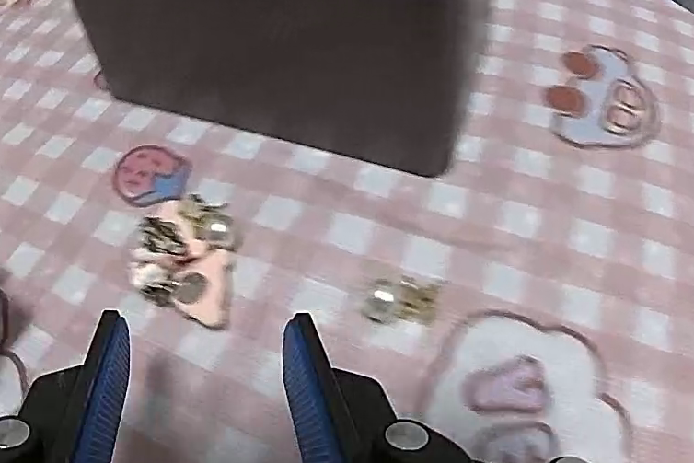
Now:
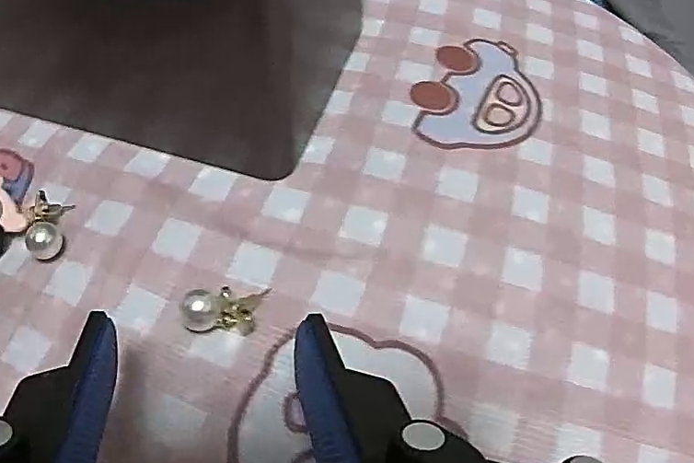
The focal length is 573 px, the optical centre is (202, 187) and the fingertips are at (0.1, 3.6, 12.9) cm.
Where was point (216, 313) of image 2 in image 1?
[399, 302]
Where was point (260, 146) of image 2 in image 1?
[421, 145]
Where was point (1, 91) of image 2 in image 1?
[145, 87]
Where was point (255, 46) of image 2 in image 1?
[425, 48]
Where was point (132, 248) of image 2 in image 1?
[302, 243]
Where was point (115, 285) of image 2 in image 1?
[289, 279]
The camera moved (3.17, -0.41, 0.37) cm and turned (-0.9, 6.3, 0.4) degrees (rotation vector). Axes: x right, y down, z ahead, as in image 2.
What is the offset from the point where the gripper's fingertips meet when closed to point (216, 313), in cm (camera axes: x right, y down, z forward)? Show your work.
Match in image 1: (399, 302)
Lens distortion: too large to triangulate
Depth ~ 14.0 cm
Right of the camera = (x - centre x) * depth / focal length = (216 - 202) * 14.0 / 573 = 0.3 cm
Down from the camera = (y - centre y) * depth / focal length = (313 - 187) * 14.0 / 573 = 3.1 cm
Offset = (right, down, depth) - fingertips = (0.3, 3.1, 14.0) - (0.1, 3.6, 12.9) = (0.2, -0.5, 1.1) cm
Would the fingertips close on that exact spot? maybe
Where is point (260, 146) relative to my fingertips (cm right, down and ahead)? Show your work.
Match in image 1: (421, 145)
Lens distortion: too large to triangulate
Depth ~ 16.3 cm
Right of the camera = (x - centre x) * depth / focal length = (260 - 202) * 16.3 / 573 = 1.6 cm
Down from the camera = (y - centre y) * depth / focal length = (146 - 187) * 16.3 / 573 = -1.2 cm
Offset = (right, down, depth) - fingertips = (1.6, -1.2, 16.3) - (0.1, 3.6, 12.9) = (1.5, -4.8, 3.4) cm
Would the fingertips close on that exact spot? no
